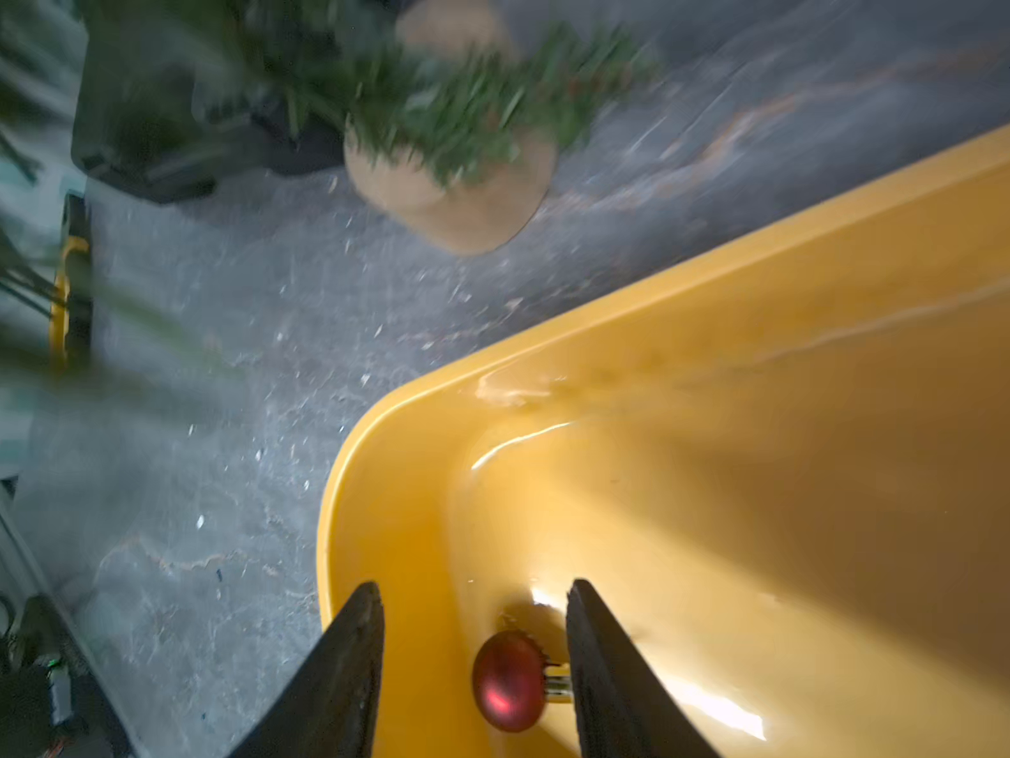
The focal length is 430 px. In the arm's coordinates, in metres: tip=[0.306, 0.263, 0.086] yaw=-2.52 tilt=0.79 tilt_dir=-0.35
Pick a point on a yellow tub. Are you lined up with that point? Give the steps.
Yellow tub: pixel (791, 442)
Where the gripper would land if it went straight down: (582, 547)
Gap right in the image ≈ 0.068 m
Gap up in the image ≈ 0.036 m
Image right, in the arm's axes = (cos(yaw), sin(yaw)) = (cos(-2.52), sin(-2.52)) = (-0.813, -0.582)
Image up, in the arm's axes = (-sin(yaw), cos(yaw)) = (0.582, -0.813)
Move = gap right * image right + gap up * image up = 0.068 * (-0.813, -0.582) + 0.036 * (0.582, -0.813) = (-0.034, -0.069) m
Target = tip + move = (0.306, 0.263) + (-0.034, -0.069) = (0.272, 0.194) m
Length of the move = sqrt((-0.034)^2 + (-0.069)^2) = 0.077 m
Lined up (within 0.02 m)? 0.077 >= 0.02, so no
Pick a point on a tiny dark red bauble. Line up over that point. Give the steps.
Tiny dark red bauble: pixel (507, 674)
Where the gripper would land if it went straight down: (582, 547)
Gap right in the image ≈ -0.025 m
Gap up in the image ≈ -0.041 m
Image right, in the arm's axes = (cos(yaw), sin(yaw)) = (cos(-2.52), sin(-2.52)) = (-0.813, -0.582)
Image up, in the arm's axes = (-sin(yaw), cos(yaw)) = (0.582, -0.813)
Move = gap right * image right + gap up * image up = -0.025 * (-0.813, -0.582) + (-0.041) * (0.582, -0.813) = (-0.004, 0.048) m
Target = tip + move = (0.306, 0.263) + (-0.004, 0.048) = (0.302, 0.311) m
Length of the move = sqrt((-0.004)^2 + 0.048^2) = 0.048 m
Already lined up (within 0.02 m)? 0.048 >= 0.02, so no
